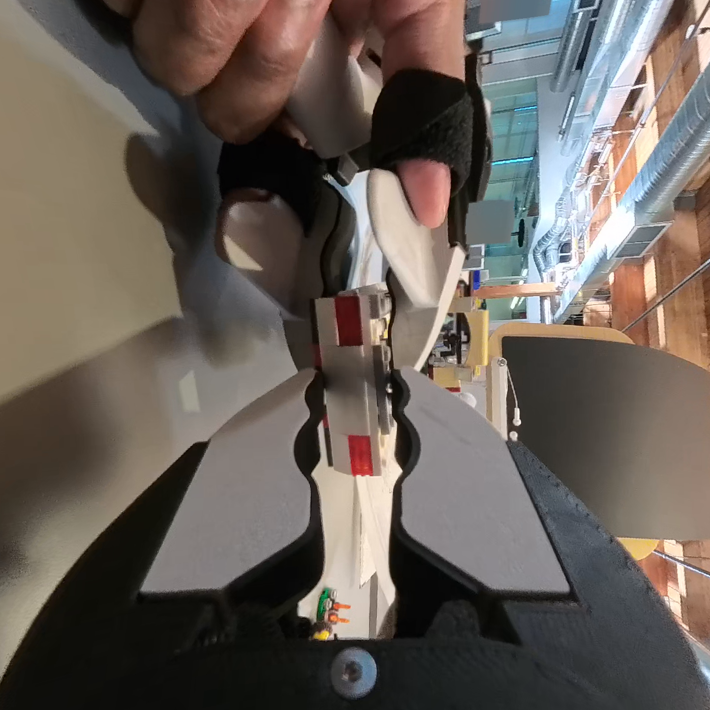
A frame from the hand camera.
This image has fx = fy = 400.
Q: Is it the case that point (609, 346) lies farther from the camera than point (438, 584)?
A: yes
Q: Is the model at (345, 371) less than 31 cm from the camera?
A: yes
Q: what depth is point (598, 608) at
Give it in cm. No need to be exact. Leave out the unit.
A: 6
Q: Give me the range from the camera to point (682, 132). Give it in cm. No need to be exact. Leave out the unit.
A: 317
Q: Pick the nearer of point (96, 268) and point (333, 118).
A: point (96, 268)
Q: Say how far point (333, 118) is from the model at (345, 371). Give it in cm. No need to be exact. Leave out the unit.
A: 9
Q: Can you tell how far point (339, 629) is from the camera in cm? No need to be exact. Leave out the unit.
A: 31
